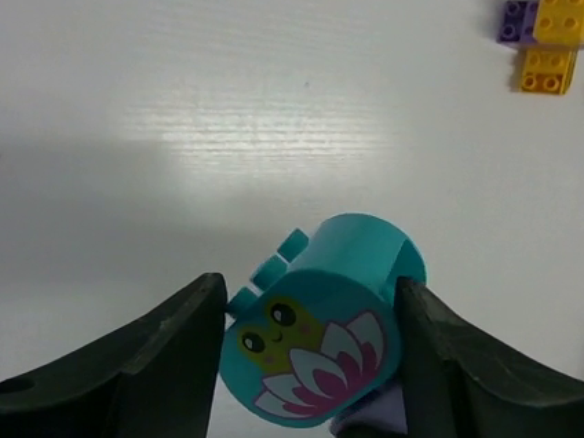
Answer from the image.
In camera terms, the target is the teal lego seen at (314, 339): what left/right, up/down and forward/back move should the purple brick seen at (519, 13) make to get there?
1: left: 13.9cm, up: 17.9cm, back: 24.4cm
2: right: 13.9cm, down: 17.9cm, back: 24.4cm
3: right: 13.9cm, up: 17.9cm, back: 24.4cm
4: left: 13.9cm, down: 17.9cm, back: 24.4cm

4: left: 13.9cm, down: 17.9cm, back: 24.4cm

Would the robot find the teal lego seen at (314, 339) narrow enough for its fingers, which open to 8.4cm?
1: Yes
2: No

1: Yes

